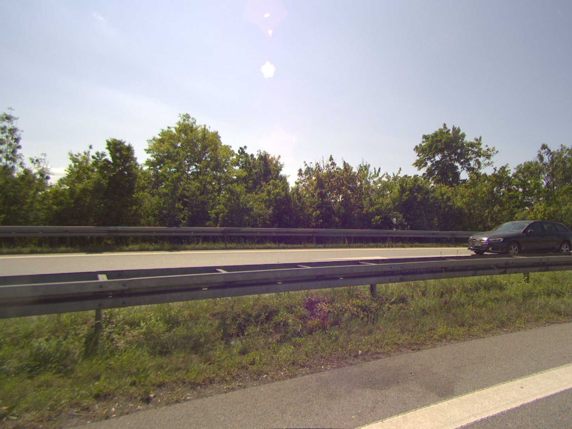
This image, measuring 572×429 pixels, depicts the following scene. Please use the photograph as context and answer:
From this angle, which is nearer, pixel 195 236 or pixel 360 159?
pixel 195 236

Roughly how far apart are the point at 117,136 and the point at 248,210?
626 centimetres

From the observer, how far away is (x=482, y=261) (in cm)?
631

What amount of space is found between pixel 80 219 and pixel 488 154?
98.5 ft

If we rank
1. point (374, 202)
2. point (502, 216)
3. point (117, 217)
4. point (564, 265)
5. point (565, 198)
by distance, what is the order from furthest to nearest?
point (565, 198), point (502, 216), point (374, 202), point (117, 217), point (564, 265)

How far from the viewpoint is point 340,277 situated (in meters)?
5.14

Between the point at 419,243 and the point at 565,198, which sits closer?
the point at 419,243

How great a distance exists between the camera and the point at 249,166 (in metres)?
23.2

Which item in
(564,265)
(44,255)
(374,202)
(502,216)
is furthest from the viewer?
(502,216)

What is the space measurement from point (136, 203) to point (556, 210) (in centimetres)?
2547

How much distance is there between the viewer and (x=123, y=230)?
1279cm

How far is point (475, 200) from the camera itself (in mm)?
21856

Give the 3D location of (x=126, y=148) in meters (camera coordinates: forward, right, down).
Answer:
(15.27, -6.66, -2.66)

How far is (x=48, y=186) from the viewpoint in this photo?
15373mm

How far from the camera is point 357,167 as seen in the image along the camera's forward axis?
24.4 meters

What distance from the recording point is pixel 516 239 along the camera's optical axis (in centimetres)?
1307

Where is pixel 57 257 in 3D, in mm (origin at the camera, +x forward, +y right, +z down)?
(10170, -6271, 1142)

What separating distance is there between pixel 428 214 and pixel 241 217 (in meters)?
10.5

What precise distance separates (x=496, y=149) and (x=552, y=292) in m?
25.8

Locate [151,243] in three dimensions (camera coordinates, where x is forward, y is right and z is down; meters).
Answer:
(13.07, -4.83, 1.00)

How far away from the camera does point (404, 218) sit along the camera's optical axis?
20.5 metres

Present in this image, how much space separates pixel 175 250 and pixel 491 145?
27.0m
